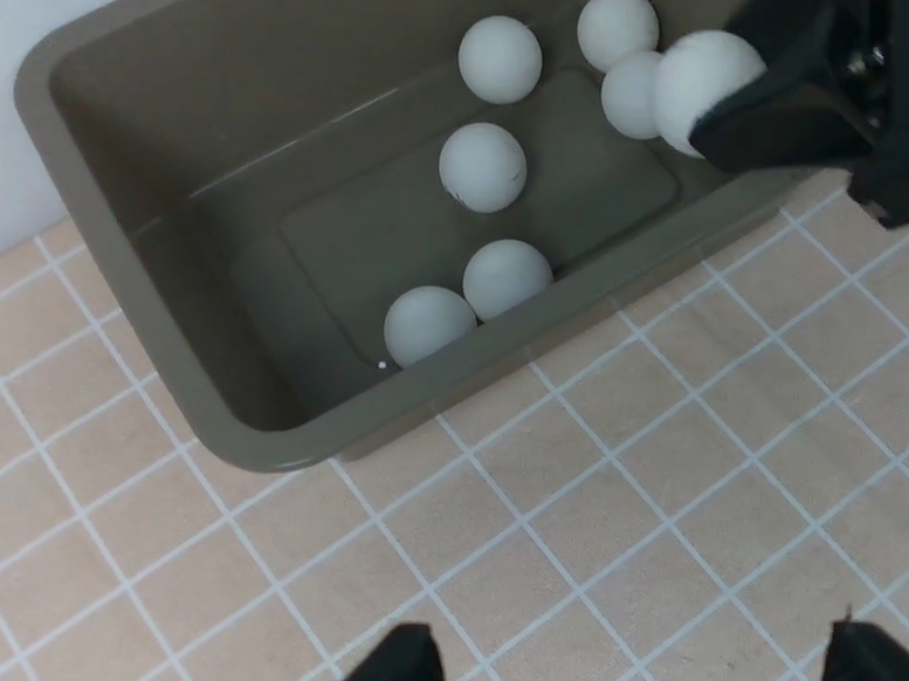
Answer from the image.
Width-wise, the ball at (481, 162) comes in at 3.9cm.
